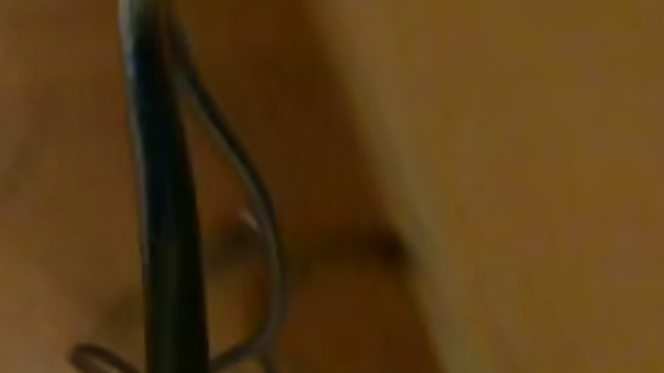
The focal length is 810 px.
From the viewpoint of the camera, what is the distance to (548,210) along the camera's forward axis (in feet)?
1.349

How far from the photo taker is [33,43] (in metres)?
0.535

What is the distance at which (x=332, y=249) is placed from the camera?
0.537 m

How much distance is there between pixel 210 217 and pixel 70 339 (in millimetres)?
117

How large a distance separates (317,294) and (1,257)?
199mm

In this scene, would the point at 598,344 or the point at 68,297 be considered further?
the point at 68,297

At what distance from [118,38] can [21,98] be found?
83mm

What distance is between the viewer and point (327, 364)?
1.660 feet

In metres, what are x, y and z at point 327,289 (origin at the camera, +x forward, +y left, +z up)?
(0.525, 0.006, -0.065)

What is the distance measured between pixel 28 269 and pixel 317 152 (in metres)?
0.208

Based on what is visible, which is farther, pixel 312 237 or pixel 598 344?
pixel 312 237

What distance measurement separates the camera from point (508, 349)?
470 mm

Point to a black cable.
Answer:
(274, 279)

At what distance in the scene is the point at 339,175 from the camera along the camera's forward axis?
56.0cm

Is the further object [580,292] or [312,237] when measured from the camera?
[312,237]

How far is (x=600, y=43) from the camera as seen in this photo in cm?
35.3

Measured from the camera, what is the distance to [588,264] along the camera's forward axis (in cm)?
39.1

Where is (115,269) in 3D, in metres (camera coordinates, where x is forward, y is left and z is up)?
(0.489, 0.134, -0.052)
